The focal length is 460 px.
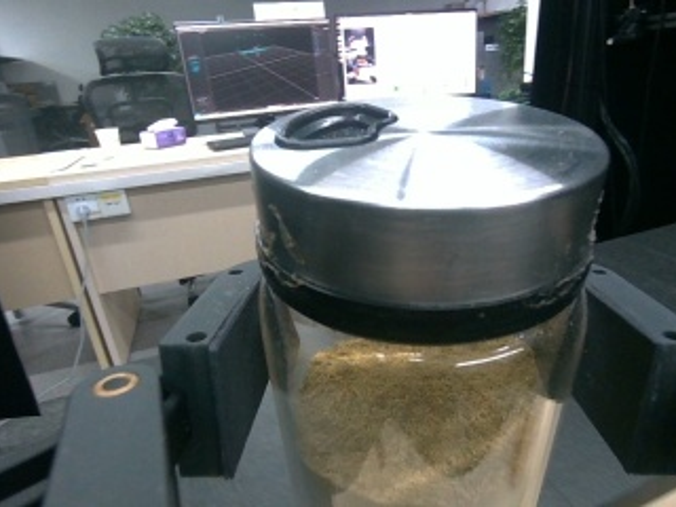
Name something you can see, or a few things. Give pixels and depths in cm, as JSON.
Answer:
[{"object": "silver metal lid", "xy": [425, 263], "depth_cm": 5.9}]

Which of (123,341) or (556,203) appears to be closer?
(556,203)

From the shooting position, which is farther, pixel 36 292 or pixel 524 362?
pixel 36 292

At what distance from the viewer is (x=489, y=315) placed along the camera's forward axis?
62mm

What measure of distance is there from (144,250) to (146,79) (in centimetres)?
111.4

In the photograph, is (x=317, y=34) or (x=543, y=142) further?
(x=317, y=34)

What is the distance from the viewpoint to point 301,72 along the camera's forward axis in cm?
183.1

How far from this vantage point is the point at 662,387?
0.218 feet

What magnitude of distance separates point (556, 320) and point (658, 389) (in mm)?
19

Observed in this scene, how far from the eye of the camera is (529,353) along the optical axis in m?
0.07

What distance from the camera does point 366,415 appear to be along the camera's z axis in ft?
0.24

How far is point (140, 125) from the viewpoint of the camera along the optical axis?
2267mm

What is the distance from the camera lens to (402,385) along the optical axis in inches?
2.69

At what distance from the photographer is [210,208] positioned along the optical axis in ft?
5.16

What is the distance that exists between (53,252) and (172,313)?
695 millimetres

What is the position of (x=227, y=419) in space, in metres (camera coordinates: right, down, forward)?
(-0.018, 0.027, 0.076)

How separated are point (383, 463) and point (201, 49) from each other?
1.93 metres

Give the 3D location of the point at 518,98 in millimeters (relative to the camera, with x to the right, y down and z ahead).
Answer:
(801, -688, 1966)
